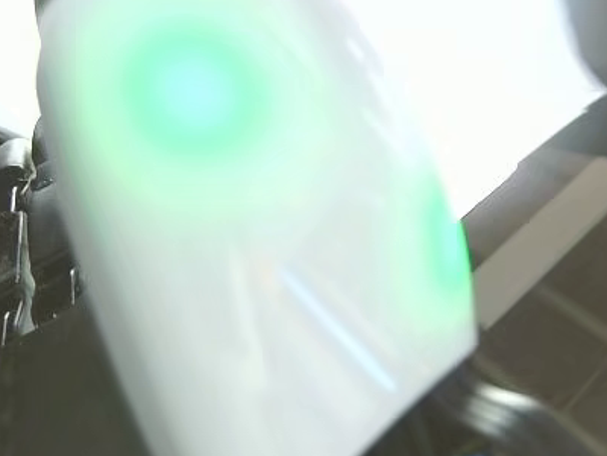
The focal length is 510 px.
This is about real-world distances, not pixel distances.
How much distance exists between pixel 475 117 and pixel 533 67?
0.100 meters

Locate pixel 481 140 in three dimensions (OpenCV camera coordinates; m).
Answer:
(0.232, -0.114, 0.670)

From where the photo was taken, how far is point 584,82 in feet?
2.286

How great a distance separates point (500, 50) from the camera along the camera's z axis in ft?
1.875

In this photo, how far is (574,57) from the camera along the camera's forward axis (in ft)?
2.160

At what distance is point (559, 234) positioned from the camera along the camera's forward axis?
1.887m

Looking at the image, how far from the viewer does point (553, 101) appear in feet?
2.306

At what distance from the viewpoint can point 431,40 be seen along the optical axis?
493 mm

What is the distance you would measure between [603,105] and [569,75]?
12.8 cm

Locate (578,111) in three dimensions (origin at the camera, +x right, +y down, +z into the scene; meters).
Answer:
(0.383, -0.162, 0.711)

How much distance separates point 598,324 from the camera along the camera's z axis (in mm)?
1847

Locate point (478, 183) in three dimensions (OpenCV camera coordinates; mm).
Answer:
(252, -64, 741)

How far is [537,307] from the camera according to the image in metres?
1.922

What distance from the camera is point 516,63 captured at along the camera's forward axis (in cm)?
60.9

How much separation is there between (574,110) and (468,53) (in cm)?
26.5
